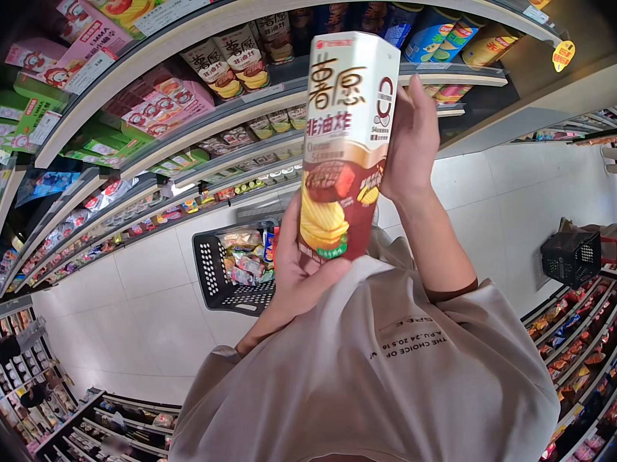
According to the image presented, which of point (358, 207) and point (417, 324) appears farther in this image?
point (417, 324)

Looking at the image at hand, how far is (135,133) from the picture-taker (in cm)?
40.1

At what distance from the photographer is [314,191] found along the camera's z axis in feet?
0.669

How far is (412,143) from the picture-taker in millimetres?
173

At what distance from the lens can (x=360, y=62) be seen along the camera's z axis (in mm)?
132

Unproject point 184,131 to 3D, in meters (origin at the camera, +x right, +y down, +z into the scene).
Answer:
(-0.297, -0.243, 0.480)

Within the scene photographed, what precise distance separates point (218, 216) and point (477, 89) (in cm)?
158.4

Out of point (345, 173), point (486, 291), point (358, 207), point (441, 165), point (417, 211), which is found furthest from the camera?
point (441, 165)

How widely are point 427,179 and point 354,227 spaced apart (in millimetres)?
80

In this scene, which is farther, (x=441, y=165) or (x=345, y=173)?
(x=441, y=165)

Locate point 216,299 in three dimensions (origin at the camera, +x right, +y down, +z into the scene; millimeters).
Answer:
(-453, 332, 1072)

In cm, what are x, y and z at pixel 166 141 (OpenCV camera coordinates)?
(-35.5, -22.8, 48.7)

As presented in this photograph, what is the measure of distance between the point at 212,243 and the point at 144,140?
79.9 centimetres

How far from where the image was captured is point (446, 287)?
11.47 inches

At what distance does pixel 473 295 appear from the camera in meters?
0.262

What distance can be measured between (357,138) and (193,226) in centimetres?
157.1

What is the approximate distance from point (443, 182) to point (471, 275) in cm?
143.8

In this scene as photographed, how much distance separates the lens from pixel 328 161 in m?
0.183

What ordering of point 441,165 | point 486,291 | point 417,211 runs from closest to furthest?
point 417,211
point 486,291
point 441,165

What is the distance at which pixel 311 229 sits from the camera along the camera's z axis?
0.735 feet

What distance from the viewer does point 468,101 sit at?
676 mm

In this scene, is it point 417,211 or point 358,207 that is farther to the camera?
point 417,211

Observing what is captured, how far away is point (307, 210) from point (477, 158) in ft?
5.763
